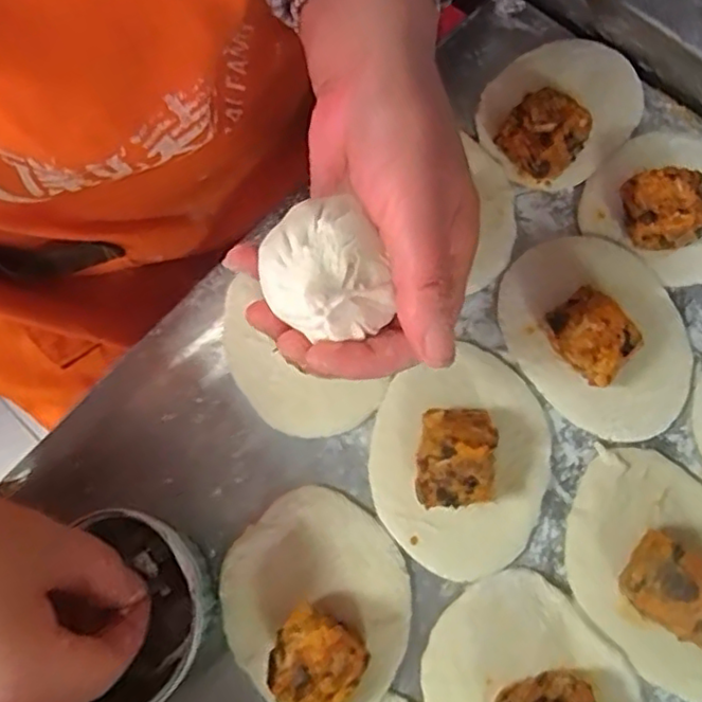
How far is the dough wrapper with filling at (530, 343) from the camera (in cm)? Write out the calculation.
Opposite edges: (594, 236), (596, 436)
True span ≈ 9.7 cm
Span in the image = √((596 - 594)² + (436 - 236)²) = 200 px
Focal length ≈ 660 px
Distance = focal length × true span / span in the image = 660 × 9.7 / 200 = 32.0 cm
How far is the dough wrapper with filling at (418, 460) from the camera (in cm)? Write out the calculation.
Opposite edges: (460, 342), (460, 582)
True span ≈ 11.2 cm
Span in the image = 582 - 342 = 240 px
Distance = focal length × true span / span in the image = 660 × 11.2 / 240 = 30.8 cm
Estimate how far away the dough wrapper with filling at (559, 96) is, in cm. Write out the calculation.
Opposite edges: (504, 171), (625, 57)
True span ≈ 9.1 cm
Span in the image = √((625 - 504)² + (171 - 57)²) = 166 px
Distance = focal length × true span / span in the image = 660 × 9.1 / 166 = 36.2 cm
